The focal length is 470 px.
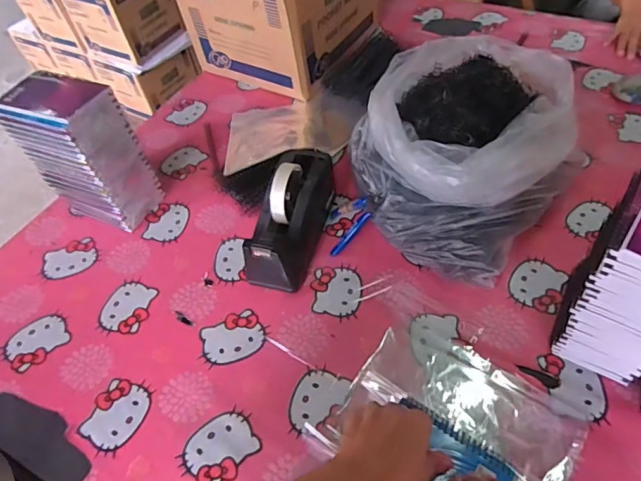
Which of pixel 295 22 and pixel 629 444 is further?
pixel 295 22

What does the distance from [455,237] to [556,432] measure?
26.5 centimetres

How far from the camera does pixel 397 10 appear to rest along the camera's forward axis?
3.775 ft

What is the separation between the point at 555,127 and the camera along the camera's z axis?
24.78 inches

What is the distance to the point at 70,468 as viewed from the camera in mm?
573

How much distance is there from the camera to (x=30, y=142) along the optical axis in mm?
683

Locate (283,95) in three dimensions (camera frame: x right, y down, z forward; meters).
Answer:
(-0.076, -0.310, 1.007)

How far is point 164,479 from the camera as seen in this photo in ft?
1.824

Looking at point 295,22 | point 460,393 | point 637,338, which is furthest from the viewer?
point 295,22

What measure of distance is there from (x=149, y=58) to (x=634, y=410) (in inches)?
89.16

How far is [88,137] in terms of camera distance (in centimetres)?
65.9

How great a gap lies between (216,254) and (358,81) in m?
0.457

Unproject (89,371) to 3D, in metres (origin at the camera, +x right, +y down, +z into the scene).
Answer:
(-0.308, 0.175, 0.655)

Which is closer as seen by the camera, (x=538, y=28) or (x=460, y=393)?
(x=460, y=393)

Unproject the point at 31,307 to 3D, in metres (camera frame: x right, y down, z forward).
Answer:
(-0.436, 0.101, 0.744)

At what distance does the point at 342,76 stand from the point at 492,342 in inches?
23.59

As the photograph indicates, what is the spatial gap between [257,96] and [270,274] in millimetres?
518

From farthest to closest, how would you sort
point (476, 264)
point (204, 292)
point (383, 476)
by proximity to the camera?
point (204, 292), point (476, 264), point (383, 476)

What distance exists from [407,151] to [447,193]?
0.242 ft

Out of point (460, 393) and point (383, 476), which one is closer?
point (383, 476)

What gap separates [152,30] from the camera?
212.8cm

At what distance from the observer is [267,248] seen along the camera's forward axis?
632mm

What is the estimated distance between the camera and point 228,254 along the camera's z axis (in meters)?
0.752
